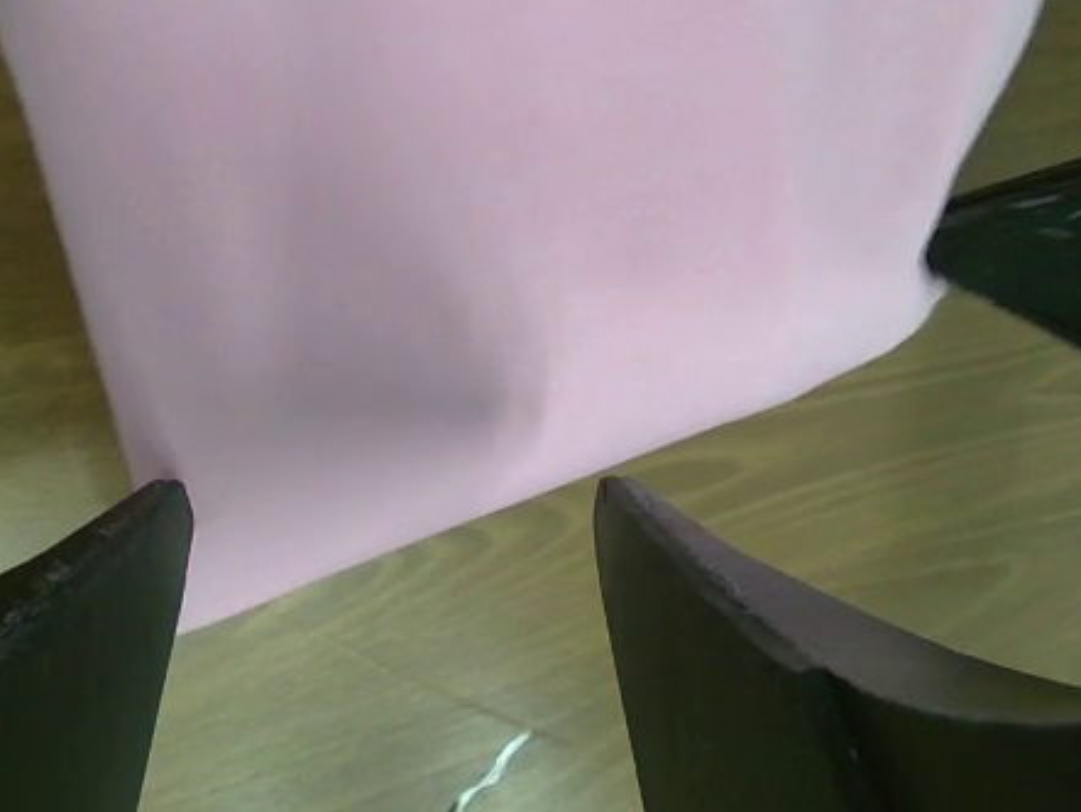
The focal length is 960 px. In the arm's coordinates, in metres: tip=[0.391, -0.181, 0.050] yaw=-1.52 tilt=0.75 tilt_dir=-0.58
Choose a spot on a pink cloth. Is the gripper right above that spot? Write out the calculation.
Pink cloth: pixel (497, 138)
Spot straight below the gripper: (334, 462)
Offset right in the picture ≈ 0.030 m
Offset up in the picture ≈ 0.054 m
Picture right, in the arm's axes = (cos(yaw), sin(yaw)) = (cos(-1.52), sin(-1.52)) = (0.051, -0.999)
Picture up, in the arm's axes = (-sin(yaw), cos(yaw)) = (0.999, 0.051)
Move = offset right · picture right + offset up · picture up = 0.030 · (0.051, -0.999) + 0.054 · (0.999, 0.051) = (0.055, -0.027) m
New position = tip + move = (0.391, -0.181) + (0.055, -0.027) = (0.446, -0.208) m
Distance to move = √(0.055² + (-0.027)²) = 0.061 m
Lined up (within 0.02 m)? 0.061 ≥ 0.02, so no
